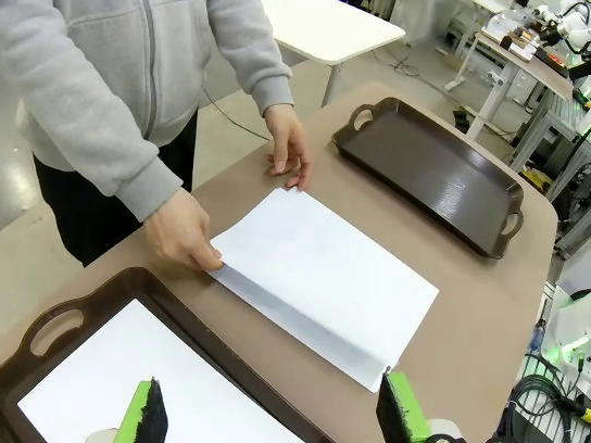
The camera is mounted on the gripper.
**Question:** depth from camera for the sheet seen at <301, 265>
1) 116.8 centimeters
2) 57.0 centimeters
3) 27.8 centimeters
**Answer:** 2

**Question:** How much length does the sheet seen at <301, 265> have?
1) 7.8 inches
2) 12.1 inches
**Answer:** 2

